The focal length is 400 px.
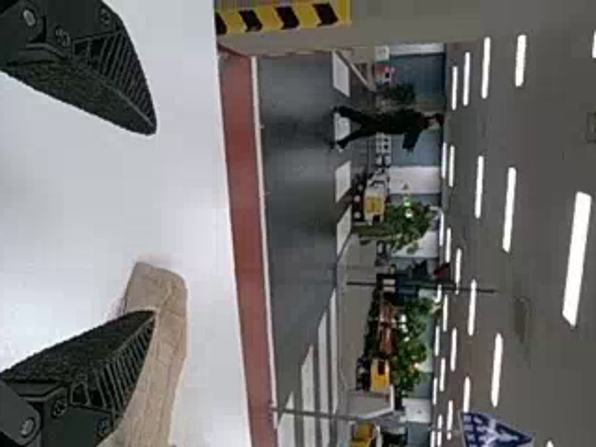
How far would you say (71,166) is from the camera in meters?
0.325

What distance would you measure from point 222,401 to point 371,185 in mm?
8741

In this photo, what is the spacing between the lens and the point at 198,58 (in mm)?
489

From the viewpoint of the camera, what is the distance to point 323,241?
5614mm

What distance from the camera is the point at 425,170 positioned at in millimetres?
13014

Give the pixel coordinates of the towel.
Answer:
[159, 354]

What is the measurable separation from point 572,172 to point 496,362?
151.04 inches

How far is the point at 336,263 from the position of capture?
263.37 inches

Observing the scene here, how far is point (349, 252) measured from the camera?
25.241 feet

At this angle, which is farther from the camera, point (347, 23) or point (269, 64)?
point (269, 64)

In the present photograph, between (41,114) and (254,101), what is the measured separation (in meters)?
2.837

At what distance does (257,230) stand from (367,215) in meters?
5.892

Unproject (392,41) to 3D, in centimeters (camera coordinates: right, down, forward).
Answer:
(56.5, -108.9, 238.7)

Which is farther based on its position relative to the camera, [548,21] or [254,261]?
[254,261]

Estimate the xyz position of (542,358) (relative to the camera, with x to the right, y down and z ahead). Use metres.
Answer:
(2.828, 1.560, 4.543)

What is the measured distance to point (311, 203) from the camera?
16.053 feet

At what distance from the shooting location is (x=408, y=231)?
890.3 centimetres

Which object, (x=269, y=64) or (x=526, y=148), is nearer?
(x=269, y=64)
